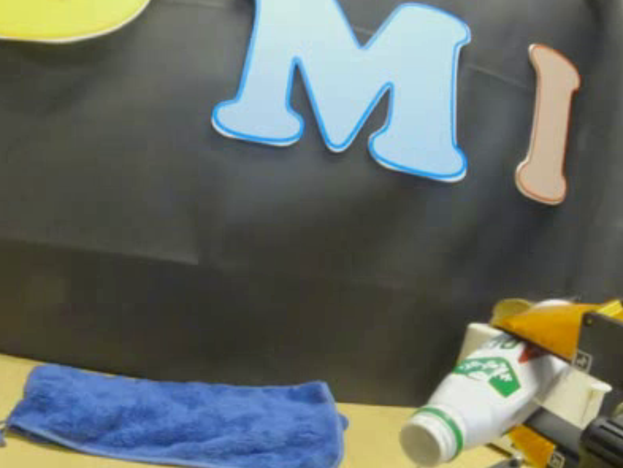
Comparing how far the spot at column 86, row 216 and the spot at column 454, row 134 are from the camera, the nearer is the spot at column 86, row 216.
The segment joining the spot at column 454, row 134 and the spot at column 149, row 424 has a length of sixty-three centimetres.
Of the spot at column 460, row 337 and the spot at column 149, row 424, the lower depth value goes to the spot at column 149, row 424.
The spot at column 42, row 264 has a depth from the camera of fifty-eight centimetres.
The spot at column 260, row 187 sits sixty-eight centimetres from the camera.
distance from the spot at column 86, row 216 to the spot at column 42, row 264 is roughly nine centimetres
